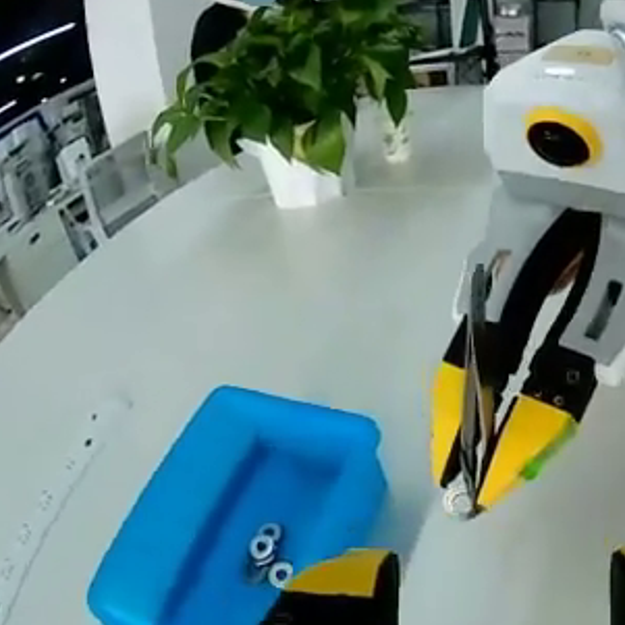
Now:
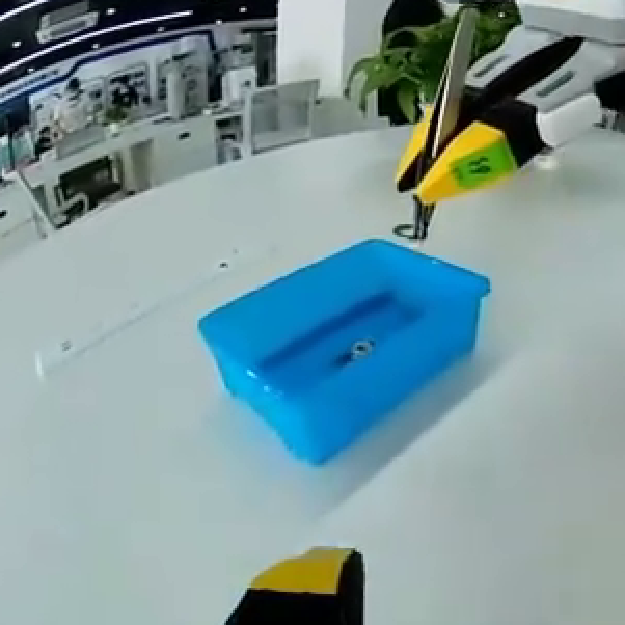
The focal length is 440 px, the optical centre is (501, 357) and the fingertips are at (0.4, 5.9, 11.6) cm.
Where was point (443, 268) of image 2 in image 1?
[320, 413]
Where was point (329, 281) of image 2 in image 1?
[198, 459]
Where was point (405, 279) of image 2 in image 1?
[279, 429]
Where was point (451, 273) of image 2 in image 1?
[332, 417]
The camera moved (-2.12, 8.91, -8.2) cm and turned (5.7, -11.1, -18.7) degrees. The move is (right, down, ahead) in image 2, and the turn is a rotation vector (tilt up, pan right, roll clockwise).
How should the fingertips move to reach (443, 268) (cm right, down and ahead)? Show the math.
In image 1: (320, 413)
Lens distortion: large, but it has little effect on this depth
Corrected for the turn = (320, 413) rotated by (-5.7, 11.1, 18.7) degrees = (396, 408)
Disparity in y = 408 − 268 = 140 px
Pixels from centre = 408 − 357 = 51 px
Depth = (focal length × move down − pixels from centre × move ahead) ÷ disparity = (440 × 8.91 − 51 × (-8.2)) ÷ 140 = (3920.4 − (-418.2)) ÷ 140 = 4338.6 ÷ 140 = 31.0 cm
Right of the camera ≈ -4.2 cm
Down from the camera ≈ -6.4 cm
Offset = (right, down, depth) − fingertips = (-4.2, -6.4, 31.0) − (0.4, 5.9, 11.6) = (-4.6, -12.3, 19.4) cm
Would the fingertips close on that exact spot? no
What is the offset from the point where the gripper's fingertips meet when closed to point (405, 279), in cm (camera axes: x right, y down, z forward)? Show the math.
In image 1: (279, 429)
Lens distortion: large, but it has little effect on this depth
Corrected for the turn = (279, 429) rotated by (-5.7, 11.1, 18.7) degrees = (357, 409)
Disparity in y = 409 − 279 = 130 px
Pixels from centre = 409 − 357 = 52 px
Depth = (focal length × move down − pixels from centre × move ahead) ÷ disparity = (440 × 8.91 − 52 × (-8.2)) ÷ 130 = (3920.4 − (-426.4)) ÷ 130 = 4346.8 ÷ 130 = 33.4 cm
Right of the camera ≈ -7.5 cm
Down from the camera ≈ -6.1 cm
Offset = (right, down, depth) − fingertips = (-7.5, -6.1, 33.4) − (0.4, 5.9, 11.6) = (-7.9, -12.0, 21.8) cm
Would the fingertips close on that exact spot? no
